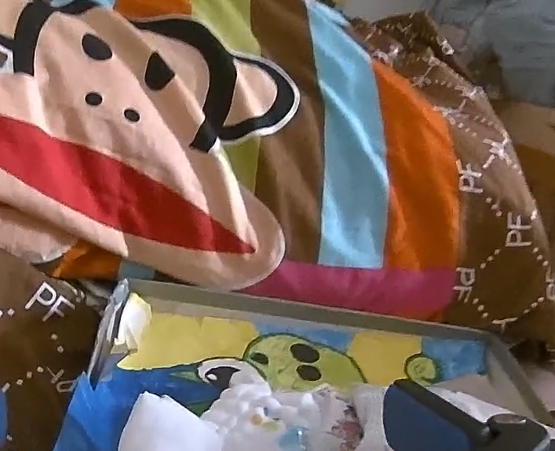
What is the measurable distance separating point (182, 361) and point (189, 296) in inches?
2.53

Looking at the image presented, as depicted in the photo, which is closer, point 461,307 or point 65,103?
point 65,103

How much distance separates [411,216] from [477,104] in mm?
267

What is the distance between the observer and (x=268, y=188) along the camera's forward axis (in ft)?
1.696

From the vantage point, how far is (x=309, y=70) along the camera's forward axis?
607 millimetres

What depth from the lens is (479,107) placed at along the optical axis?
71.1cm

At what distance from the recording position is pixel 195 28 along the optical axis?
1.904 feet

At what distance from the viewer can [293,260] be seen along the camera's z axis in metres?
0.509

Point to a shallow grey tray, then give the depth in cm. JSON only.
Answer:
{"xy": [514, 370], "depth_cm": 49.0}

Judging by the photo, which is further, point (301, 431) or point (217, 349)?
point (217, 349)

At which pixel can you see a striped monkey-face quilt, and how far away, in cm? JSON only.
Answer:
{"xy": [110, 111], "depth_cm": 47.4}

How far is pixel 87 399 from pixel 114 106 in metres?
0.253

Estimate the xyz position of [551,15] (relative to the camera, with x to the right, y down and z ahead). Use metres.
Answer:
(0.505, -0.375, 0.927)

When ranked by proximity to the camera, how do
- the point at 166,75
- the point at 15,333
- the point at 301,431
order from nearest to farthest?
the point at 301,431 → the point at 15,333 → the point at 166,75

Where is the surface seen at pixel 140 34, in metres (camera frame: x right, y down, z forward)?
(-0.129, -0.186, 0.533)

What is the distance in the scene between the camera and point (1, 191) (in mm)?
416

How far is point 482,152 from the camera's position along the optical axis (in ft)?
1.903

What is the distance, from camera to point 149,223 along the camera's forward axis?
0.484 m

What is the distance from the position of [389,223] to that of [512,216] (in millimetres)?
133
